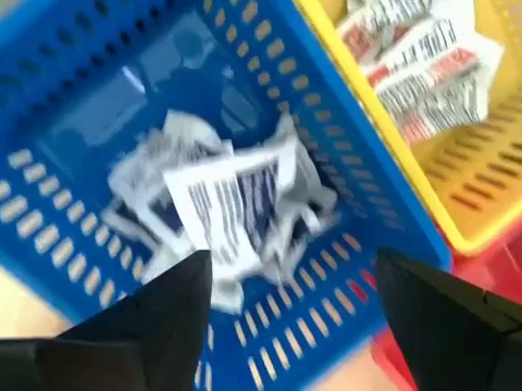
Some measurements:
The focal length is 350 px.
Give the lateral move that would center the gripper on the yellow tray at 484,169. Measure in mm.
That's 87 millimeters right.
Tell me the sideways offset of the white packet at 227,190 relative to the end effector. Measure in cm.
Something like 2.1 centimeters left.
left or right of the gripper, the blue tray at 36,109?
Left, as far as I can tell.
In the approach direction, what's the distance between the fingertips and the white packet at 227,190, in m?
The white packet at 227,190 is 0.024 meters ahead.
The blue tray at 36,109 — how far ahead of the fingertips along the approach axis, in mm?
Roughly 33 millimeters ahead of the tips.
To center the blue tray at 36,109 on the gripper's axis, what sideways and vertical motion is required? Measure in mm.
It's 91 millimeters left and 43 millimeters up in the gripper's frame.
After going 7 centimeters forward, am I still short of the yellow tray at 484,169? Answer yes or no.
No.
